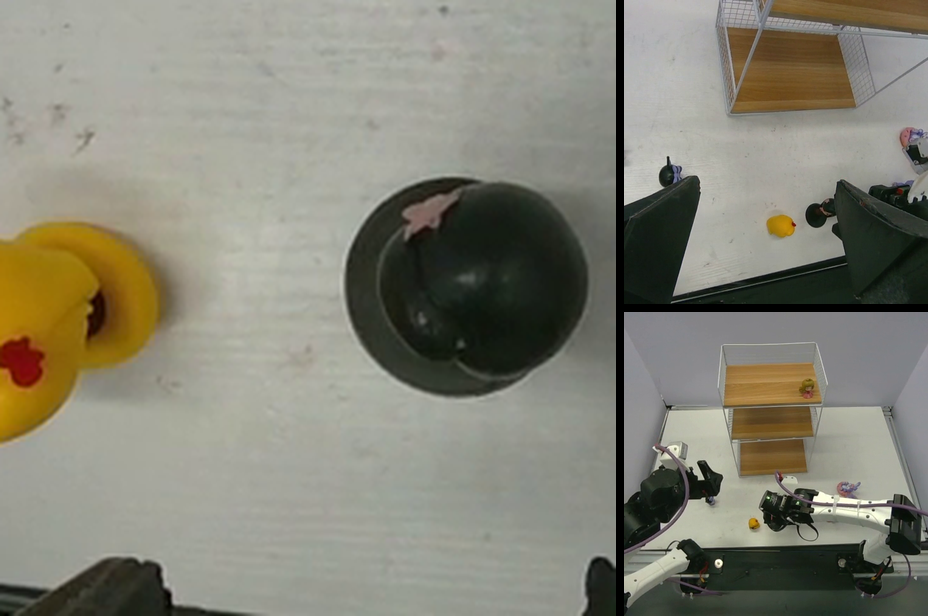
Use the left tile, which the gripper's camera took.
### Is the distance from the camera to the black doll located at column 470, row 285 smaller than the distance from the camera to the yellow doll located at column 21, row 333? Return a boolean.
True

### how far is it the black doll located at column 470, row 285 to the point at column 237, row 504
Tell me briefly.
Around 4.2 in.

### Need depth of the point at column 476, row 541 from the camera. Tell me briefly.
Close to 9.7 in.

### how far the yellow doll located at column 21, row 333 from the point at column 541, row 145
Tell me briefly.
Approximately 4.2 in.

### Depth estimate for the point at column 541, row 145, please. Tell me briefly.
Depth: 8.7 in.

### Any idea how far the point at column 507, row 369 is from the point at column 246, row 232? Tell me briefly.
About 3.1 in.

